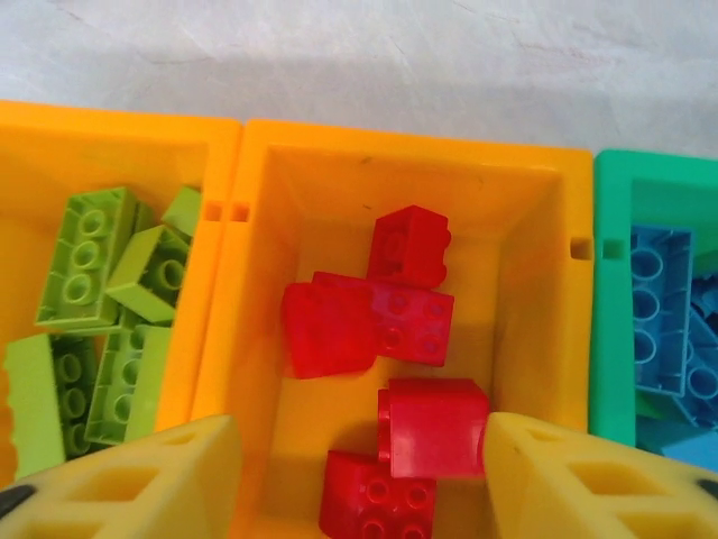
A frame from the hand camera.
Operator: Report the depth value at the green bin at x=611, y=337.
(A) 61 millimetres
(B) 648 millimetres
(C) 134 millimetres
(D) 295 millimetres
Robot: (C) 134 millimetres
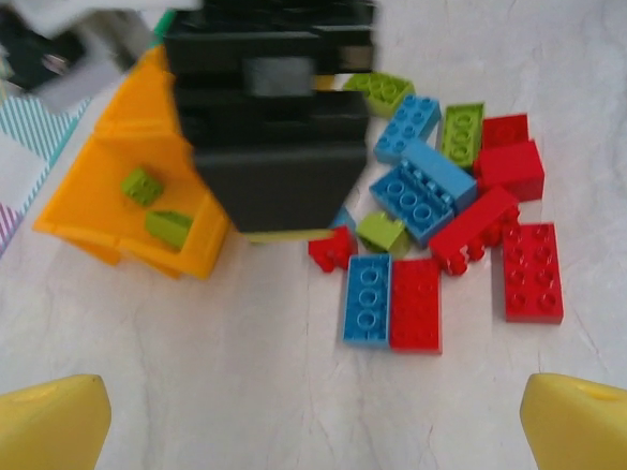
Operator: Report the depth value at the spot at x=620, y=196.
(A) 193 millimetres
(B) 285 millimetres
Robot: (B) 285 millimetres
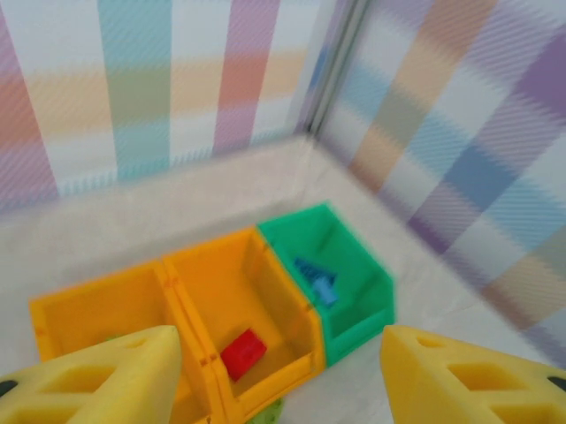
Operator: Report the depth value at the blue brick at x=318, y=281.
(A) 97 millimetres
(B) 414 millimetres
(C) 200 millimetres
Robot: (B) 414 millimetres
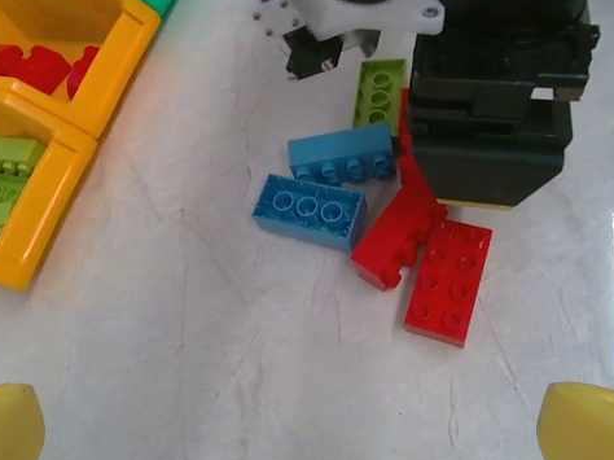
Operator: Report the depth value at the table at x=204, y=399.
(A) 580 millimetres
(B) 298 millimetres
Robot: (B) 298 millimetres
